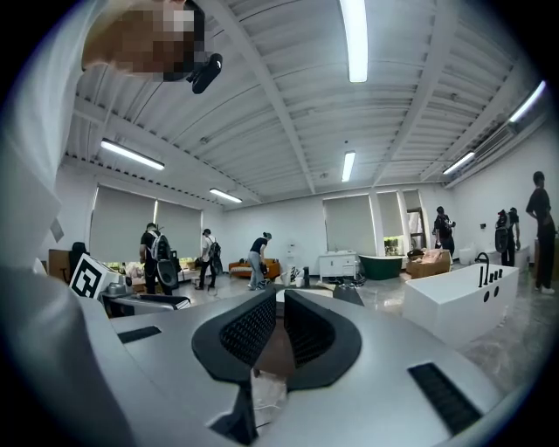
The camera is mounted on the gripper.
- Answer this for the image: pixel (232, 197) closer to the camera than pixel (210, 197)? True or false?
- true
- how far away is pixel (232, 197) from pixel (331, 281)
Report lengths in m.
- 3.57 meters
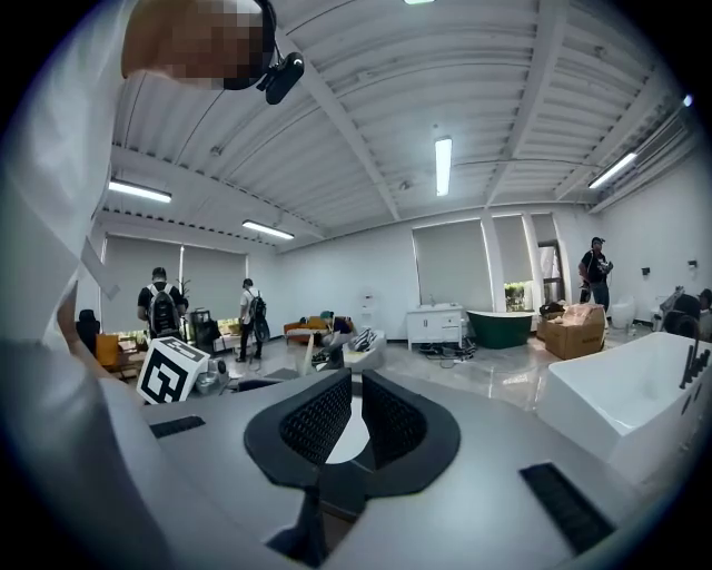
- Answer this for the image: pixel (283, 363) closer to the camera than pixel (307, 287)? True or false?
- true
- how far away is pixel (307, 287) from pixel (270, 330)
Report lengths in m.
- 1.66 meters
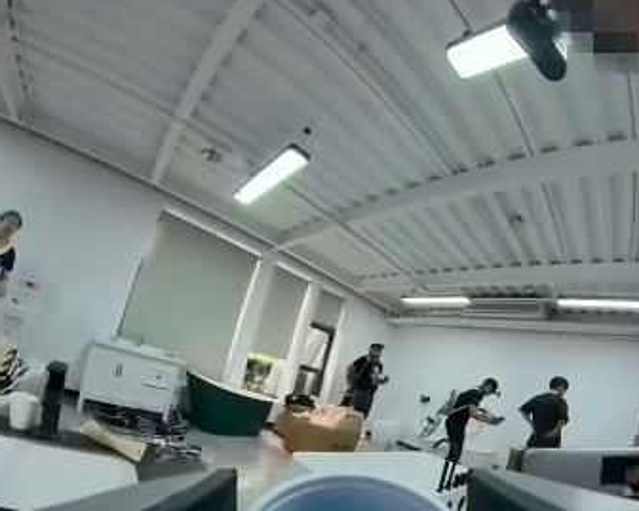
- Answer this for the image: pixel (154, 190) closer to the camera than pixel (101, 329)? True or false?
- false
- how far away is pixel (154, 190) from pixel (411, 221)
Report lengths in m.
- 3.22 meters
